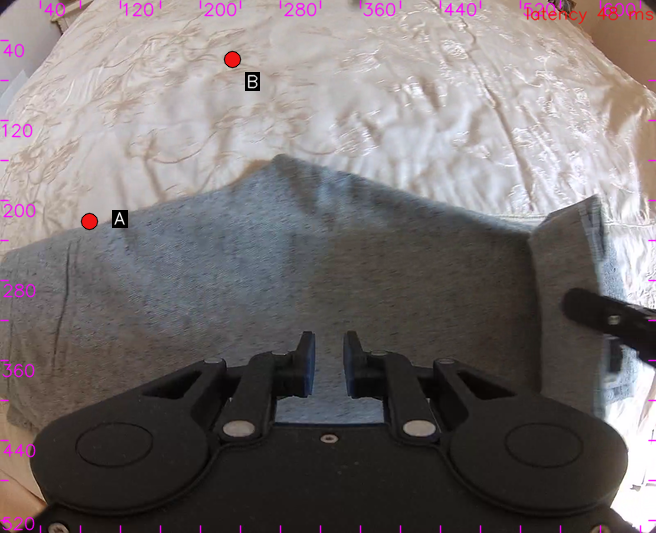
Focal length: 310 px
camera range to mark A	21.1 cm.
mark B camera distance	29.6 cm.
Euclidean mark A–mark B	24.9 cm.
